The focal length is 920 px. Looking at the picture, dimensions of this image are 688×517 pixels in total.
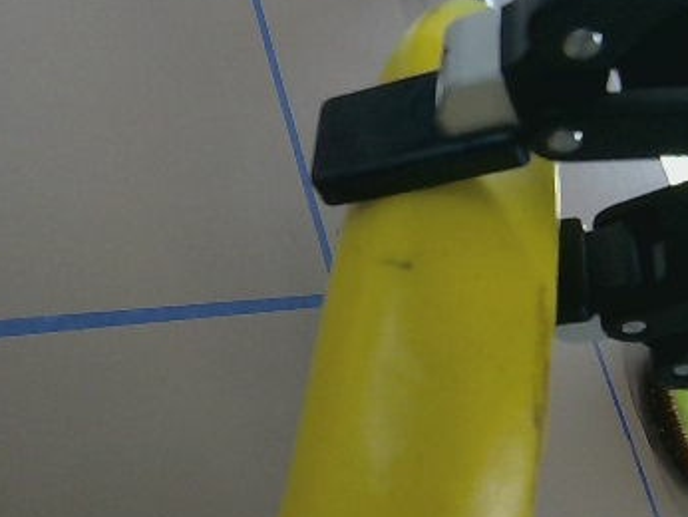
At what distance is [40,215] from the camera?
1.825 ft

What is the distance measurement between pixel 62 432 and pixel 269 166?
29.4 centimetres

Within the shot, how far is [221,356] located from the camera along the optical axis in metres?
0.628

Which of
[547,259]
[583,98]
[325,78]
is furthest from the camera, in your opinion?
[325,78]

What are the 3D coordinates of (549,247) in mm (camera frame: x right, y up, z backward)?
(38, 2, -175)

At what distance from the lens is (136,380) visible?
0.569 metres

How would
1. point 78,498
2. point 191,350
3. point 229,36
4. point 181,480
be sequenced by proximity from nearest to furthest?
point 78,498 < point 181,480 < point 191,350 < point 229,36

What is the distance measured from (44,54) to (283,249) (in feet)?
0.752

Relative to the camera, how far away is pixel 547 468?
2.882ft

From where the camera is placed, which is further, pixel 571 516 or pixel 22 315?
pixel 571 516

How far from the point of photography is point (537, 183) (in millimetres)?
177

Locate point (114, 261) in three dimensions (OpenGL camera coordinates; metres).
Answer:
(-0.149, -0.002, -0.588)

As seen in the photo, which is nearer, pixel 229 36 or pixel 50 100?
pixel 50 100

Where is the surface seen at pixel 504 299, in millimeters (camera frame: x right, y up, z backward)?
(28, -7, -166)

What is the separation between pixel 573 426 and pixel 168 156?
0.511 meters

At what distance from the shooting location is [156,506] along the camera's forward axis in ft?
1.804

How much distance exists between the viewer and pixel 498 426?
0.521ft

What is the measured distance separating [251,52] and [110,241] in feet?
0.822

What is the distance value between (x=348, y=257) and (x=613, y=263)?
0.060 meters

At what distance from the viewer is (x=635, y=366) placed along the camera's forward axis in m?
1.082

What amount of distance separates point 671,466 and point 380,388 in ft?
3.253

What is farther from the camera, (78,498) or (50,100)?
(50,100)

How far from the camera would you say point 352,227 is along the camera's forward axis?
180 mm
